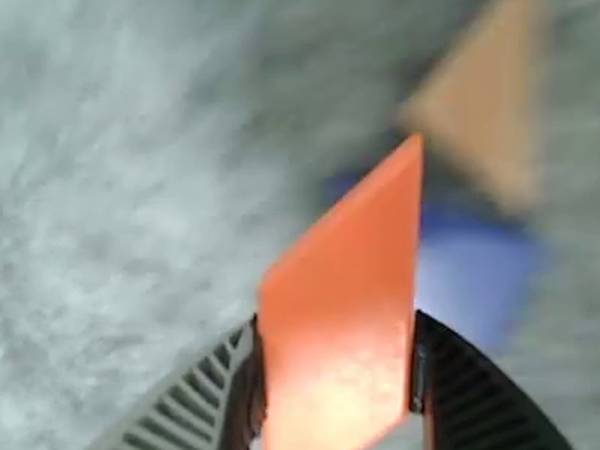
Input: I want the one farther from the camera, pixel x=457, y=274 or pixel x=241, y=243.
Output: Pixel x=241, y=243, it's more distant.
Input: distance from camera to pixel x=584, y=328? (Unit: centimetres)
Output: Maybe 15.4 cm.
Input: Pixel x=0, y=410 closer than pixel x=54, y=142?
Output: no
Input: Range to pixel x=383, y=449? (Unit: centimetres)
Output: About 17.0 cm.
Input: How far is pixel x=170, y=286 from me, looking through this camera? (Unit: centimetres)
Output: Around 17.6 cm.
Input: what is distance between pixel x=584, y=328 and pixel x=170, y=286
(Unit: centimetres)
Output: It comes to 10.2 cm.
